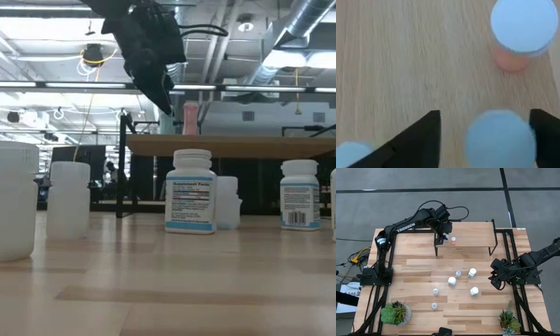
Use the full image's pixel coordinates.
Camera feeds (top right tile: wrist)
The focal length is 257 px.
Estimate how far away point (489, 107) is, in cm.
15.5
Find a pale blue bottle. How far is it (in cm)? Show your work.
Pixel: (500, 146)
Edges: (465, 147), (535, 147)
Span in pixels = 535 - 465 = 70 px
True span ~ 2.5 cm
Distance from the camera = focal length * true span / span in pixels = 257 * 2.5 / 70 = 9.2 cm
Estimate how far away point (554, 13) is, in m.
0.097
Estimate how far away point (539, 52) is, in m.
0.100
